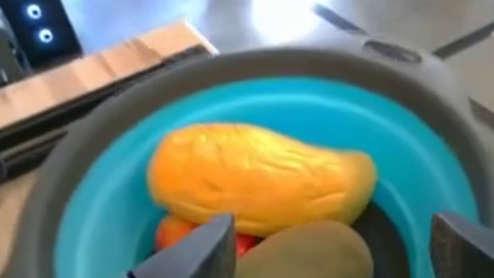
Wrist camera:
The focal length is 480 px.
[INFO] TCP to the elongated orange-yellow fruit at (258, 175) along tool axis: 12 cm
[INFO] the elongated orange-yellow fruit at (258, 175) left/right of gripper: left
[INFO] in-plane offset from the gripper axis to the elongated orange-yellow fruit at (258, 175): left: 3 cm and down: 3 cm
